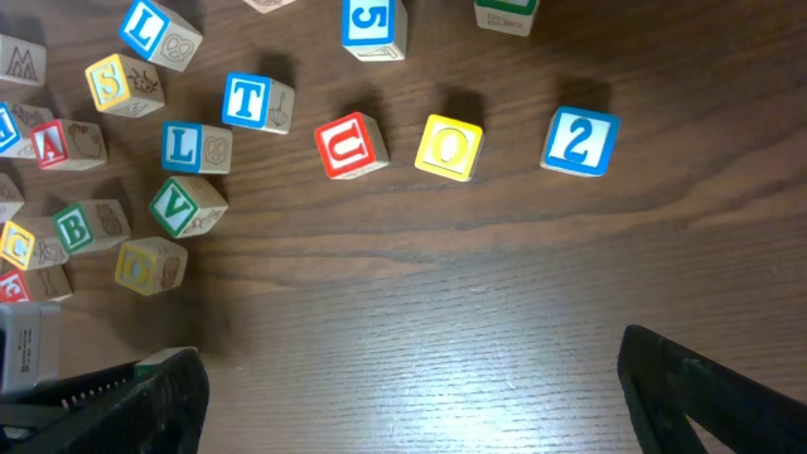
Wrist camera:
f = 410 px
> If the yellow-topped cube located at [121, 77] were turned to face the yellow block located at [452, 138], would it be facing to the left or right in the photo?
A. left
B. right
B
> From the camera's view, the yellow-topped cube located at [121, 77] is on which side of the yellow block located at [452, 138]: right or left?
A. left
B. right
A
